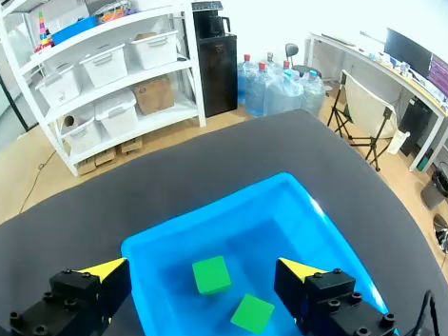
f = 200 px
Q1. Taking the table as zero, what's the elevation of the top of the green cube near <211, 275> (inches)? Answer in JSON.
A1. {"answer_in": 1.3}

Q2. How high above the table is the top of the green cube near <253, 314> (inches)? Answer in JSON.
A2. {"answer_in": 1.4}

